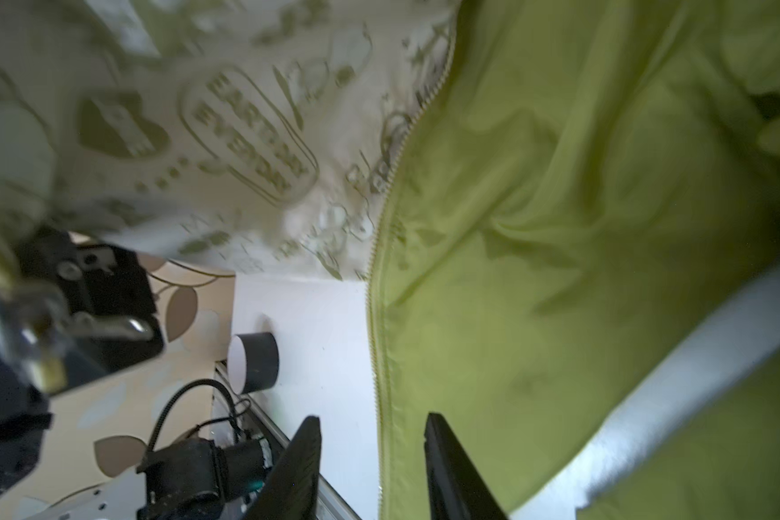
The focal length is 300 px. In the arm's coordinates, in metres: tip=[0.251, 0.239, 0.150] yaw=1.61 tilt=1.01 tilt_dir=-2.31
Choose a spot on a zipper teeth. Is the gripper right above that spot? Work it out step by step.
Zipper teeth: pixel (452, 34)
Where the gripper would land: (523, 378)
Error right in the picture ~ -0.008 m
Error up in the picture ~ 0.191 m
Picture right, in the arm's axes = (cos(yaw), sin(yaw)) = (cos(1.61), sin(1.61)) = (-0.039, 0.999)
Picture up, in the arm's axes = (-sin(yaw), cos(yaw)) = (-0.999, -0.039)
Move = error right * picture right + error up * picture up = -0.008 * (-0.039, 0.999) + 0.191 * (-0.999, -0.039) = (-0.190, -0.015) m
New position = tip + move = (0.251, 0.239) + (-0.190, -0.015) = (0.061, 0.224) m
Length of the move = sqrt((-0.190)**2 + (-0.015)**2) = 0.191 m
Lined up (within 0.02 m)? 0.191 >= 0.02, so no
